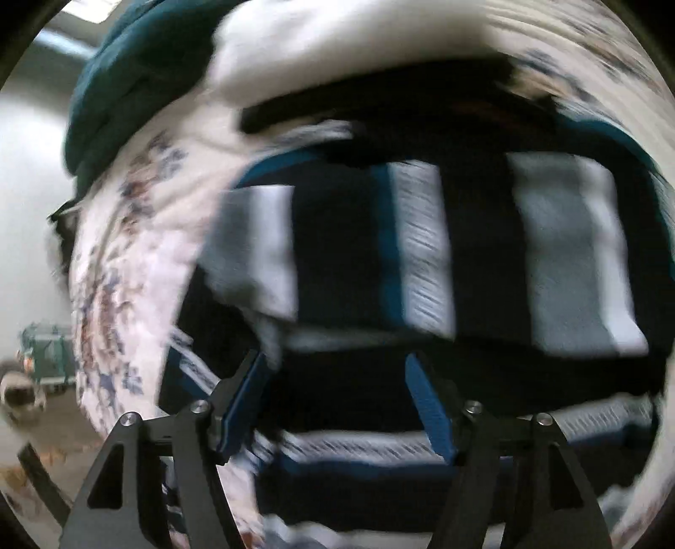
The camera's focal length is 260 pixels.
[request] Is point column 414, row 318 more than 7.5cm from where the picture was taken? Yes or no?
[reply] yes
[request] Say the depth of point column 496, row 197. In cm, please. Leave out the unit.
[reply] 15.7
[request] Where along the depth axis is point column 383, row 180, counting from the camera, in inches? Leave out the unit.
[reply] 7.3
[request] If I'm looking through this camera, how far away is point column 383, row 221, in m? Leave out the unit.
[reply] 0.183
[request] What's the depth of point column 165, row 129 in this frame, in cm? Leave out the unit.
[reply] 34.6
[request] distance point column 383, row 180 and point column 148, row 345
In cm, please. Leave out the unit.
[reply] 36.9
